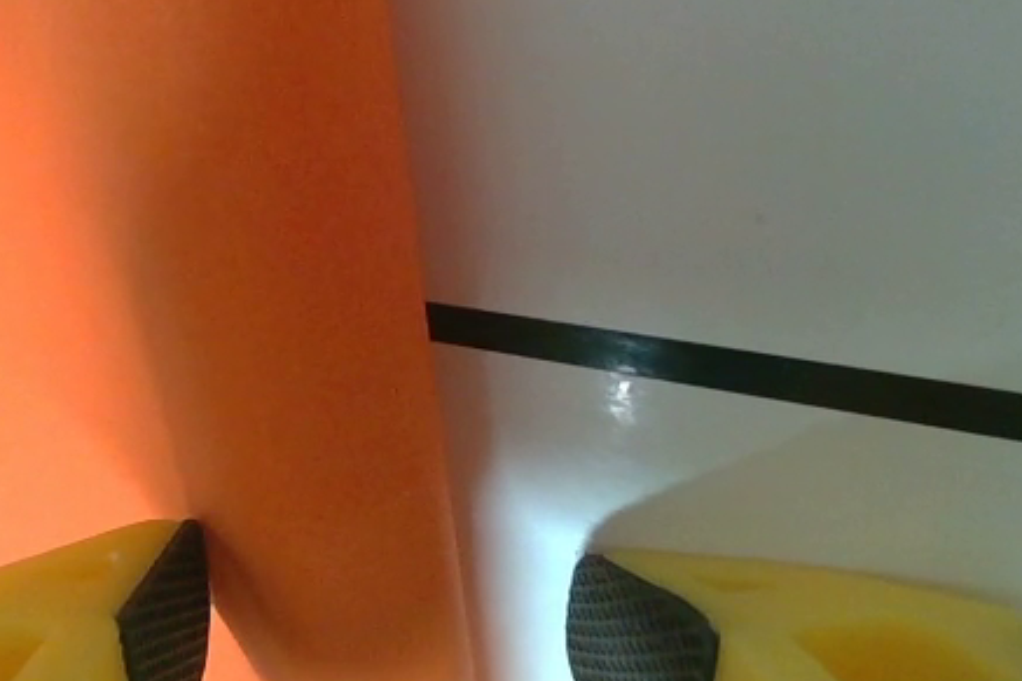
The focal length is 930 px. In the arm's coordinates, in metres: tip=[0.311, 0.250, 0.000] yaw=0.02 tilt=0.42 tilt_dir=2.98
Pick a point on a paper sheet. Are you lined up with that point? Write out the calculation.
Paper sheet: pixel (94, 118)
Where the gripper would land: (417, 561)
Gap right in the image: about -0.020 m
Gap up in the image: about 0.048 m
Image right, in the arm's axes = (cos(yaw), sin(yaw)) = (cos(0.02), sin(0.02)) = (1.000, 0.020)
Image up, in the arm's axes = (-sin(yaw), cos(yaw)) = (-0.020, 1.000)
Move = gap right * image right + gap up * image up = -0.020 * (1.000, 0.020) + 0.048 * (-0.020, 1.000) = (-0.021, 0.048) m
New position = tip + move = (0.311, 0.250) + (-0.021, 0.048) = (0.290, 0.298) m
Distance to move = sqrt((-0.021)^2 + 0.048^2) = 0.052 m
Lined up (within 0.02 m)? 0.052 >= 0.02, so no
